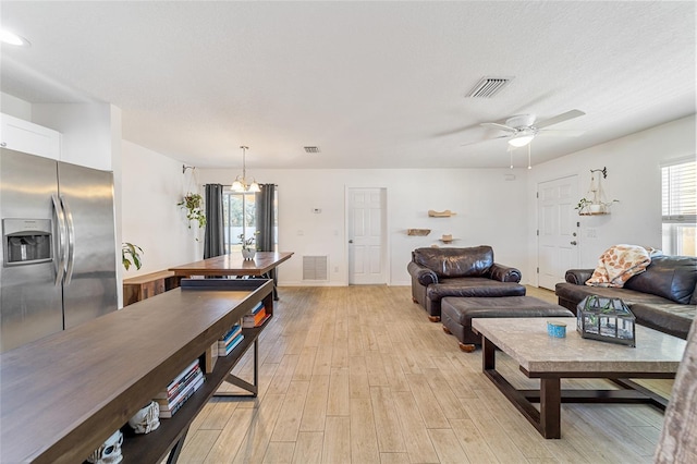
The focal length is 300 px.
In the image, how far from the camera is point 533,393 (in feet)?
7.07

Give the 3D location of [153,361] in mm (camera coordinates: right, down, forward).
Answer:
(-585, 386, 888)

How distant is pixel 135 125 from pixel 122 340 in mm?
3468

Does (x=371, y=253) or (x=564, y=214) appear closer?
(x=564, y=214)

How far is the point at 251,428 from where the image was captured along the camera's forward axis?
186cm

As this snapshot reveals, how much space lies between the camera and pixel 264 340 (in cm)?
329

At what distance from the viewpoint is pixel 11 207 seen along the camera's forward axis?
6.68ft

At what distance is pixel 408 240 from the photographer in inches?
246

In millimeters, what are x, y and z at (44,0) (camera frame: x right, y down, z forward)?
(-1646, -1251, 1604)

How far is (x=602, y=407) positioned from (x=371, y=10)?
9.78ft

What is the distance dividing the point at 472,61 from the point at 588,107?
1.78 meters

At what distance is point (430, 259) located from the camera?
4.58 meters

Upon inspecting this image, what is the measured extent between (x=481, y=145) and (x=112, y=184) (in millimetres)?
4586

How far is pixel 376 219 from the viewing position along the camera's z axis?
6441 millimetres

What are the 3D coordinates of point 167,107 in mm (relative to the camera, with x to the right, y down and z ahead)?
(-1823, -1254, 2982)

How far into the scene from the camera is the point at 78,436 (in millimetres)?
590

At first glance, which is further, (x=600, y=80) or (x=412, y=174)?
(x=412, y=174)

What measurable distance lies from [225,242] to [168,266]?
119 cm

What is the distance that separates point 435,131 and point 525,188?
367 cm

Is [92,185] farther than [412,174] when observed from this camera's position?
No

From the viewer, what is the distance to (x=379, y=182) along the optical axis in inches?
246

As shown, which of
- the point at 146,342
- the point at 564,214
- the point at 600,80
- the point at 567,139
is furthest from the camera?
the point at 564,214

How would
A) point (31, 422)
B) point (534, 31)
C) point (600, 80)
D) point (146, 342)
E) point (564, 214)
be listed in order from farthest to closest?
1. point (564, 214)
2. point (600, 80)
3. point (534, 31)
4. point (146, 342)
5. point (31, 422)
